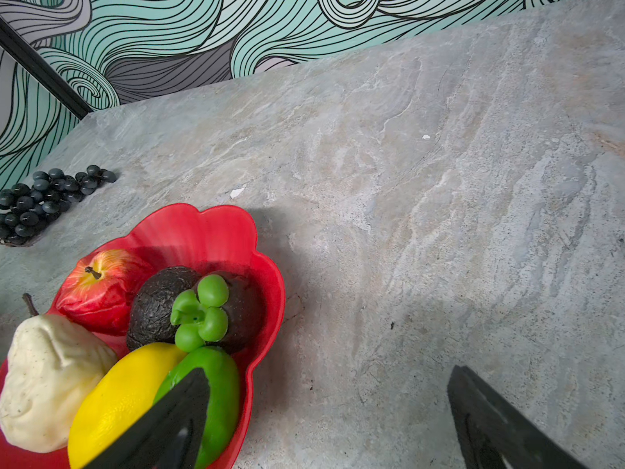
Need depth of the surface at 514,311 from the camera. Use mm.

The depth is 185 mm.

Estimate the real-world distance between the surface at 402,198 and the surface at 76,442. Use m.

Roughly 0.300 m in a straight line.

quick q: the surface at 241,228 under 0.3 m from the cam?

yes

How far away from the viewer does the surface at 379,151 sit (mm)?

It's roughly 316 mm from the lens.

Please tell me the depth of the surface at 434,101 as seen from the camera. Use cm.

It's roughly 33.3 cm from the lens.

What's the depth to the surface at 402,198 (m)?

About 0.268 m.

